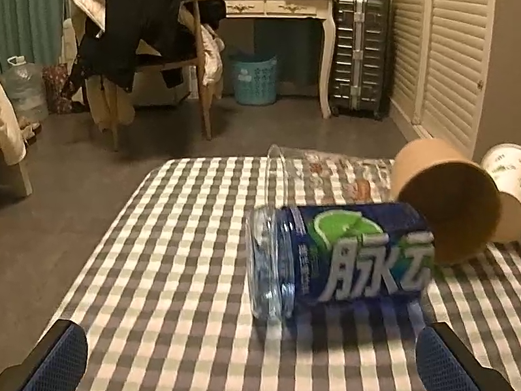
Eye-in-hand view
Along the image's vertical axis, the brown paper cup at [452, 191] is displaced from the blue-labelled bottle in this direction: up.
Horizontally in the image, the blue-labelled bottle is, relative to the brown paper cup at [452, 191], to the left.
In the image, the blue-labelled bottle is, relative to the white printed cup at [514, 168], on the left.
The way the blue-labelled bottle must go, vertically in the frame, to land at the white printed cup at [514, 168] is up.
